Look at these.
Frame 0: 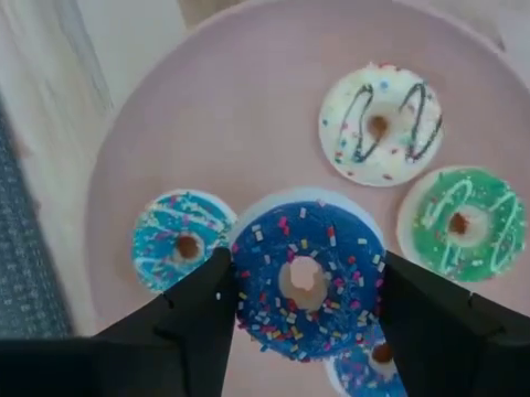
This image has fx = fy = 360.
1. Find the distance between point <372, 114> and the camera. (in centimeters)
About 14.1 centimetres
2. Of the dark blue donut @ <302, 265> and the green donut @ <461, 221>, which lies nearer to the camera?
The dark blue donut
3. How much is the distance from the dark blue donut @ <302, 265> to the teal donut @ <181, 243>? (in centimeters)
About 7.0 centimetres
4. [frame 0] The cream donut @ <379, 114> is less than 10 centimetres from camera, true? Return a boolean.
False
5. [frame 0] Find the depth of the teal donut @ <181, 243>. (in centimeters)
About 14.7 centimetres
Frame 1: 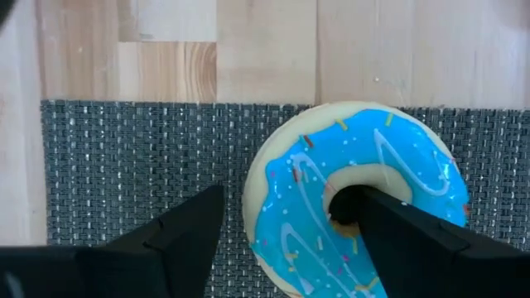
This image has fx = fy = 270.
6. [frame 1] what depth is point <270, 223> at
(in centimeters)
About 9.5 centimetres
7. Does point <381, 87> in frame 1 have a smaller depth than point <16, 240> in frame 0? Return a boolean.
True
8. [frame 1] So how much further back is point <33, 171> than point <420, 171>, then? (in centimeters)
About 3.0 centimetres
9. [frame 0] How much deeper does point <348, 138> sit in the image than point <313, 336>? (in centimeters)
About 4.6 centimetres
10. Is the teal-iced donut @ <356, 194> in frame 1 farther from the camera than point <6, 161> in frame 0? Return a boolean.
False
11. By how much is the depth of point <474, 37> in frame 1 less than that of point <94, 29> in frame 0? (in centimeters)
5.1 centimetres
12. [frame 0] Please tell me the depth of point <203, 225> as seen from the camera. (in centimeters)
About 14.4 centimetres
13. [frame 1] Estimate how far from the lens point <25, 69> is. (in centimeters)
About 11.8 centimetres
